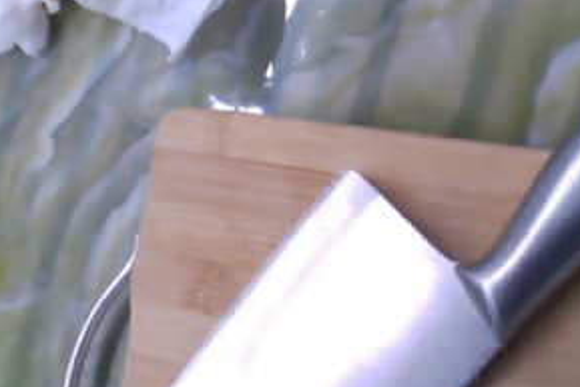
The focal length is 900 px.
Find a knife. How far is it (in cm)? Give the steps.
Position in the image: (362, 331)
Edges: (317, 205), (488, 362)
Apparent size = sqrt((488 - 317)^2 + (362 - 205)^2) = 232 px
Actual size ≈ 8.1 cm
Distance = focal length * actual size / apparent size = 900 * 8.1 / 232 = 31.4 cm
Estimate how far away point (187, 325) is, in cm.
34.7
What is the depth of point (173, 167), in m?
0.35
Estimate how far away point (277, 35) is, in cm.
35.8
